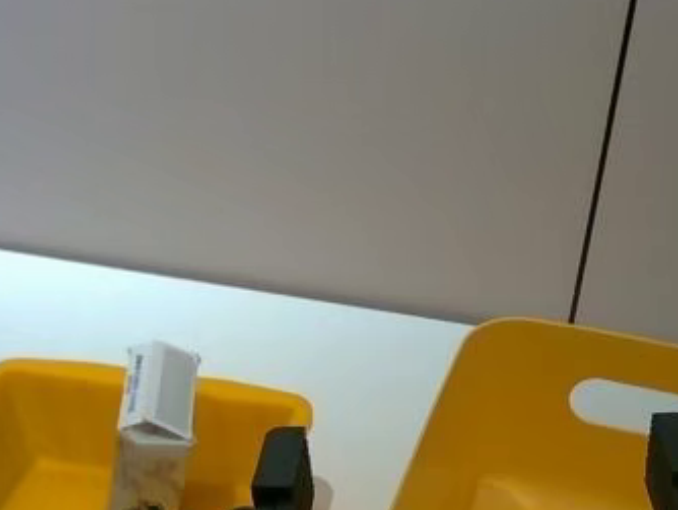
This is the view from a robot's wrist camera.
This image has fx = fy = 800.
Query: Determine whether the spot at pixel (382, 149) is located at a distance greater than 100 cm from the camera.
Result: No.
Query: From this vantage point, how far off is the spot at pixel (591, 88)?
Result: Roughly 48.1 cm.
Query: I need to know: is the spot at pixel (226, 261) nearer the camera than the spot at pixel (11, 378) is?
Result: No.
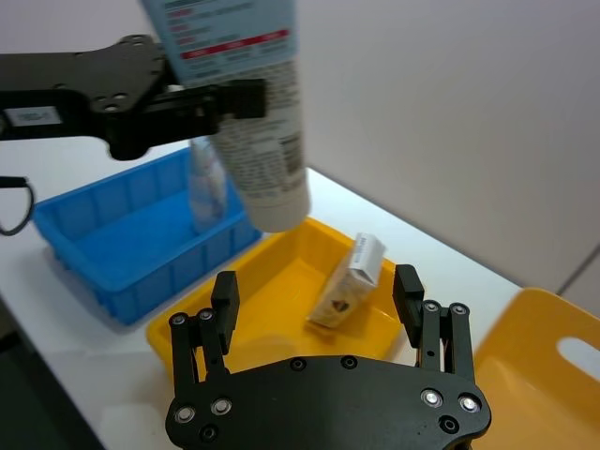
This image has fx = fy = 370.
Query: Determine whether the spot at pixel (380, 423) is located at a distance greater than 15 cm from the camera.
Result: No.
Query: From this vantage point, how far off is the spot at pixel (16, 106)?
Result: Roughly 16.5 cm.
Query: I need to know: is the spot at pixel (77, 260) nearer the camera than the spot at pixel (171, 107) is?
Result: No.
